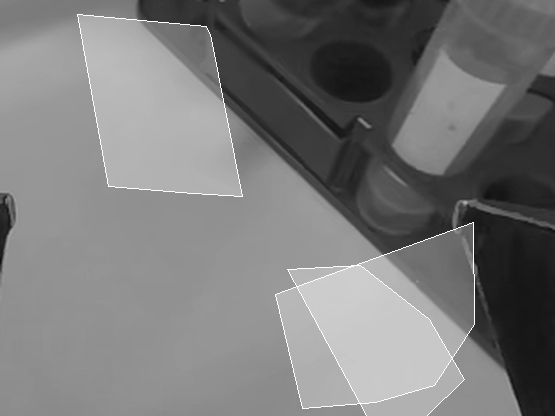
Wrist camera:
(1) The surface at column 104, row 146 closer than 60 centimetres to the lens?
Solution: Yes.
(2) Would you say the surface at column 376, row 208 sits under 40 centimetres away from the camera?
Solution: Yes.
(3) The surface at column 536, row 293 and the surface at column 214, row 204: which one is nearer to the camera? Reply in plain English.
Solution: It's the surface at column 536, row 293.
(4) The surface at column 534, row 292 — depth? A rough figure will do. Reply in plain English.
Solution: That's 9 centimetres.
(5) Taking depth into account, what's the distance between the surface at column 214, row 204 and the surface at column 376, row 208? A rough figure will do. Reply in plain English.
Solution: ~6 centimetres
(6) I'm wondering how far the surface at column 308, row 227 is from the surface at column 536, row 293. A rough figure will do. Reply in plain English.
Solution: 17 centimetres
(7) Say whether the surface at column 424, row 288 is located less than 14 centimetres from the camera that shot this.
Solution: No.
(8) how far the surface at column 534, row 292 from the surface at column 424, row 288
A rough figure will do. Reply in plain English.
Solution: Approximately 16 centimetres.
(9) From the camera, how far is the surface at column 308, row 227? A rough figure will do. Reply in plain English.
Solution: It's about 26 centimetres away.
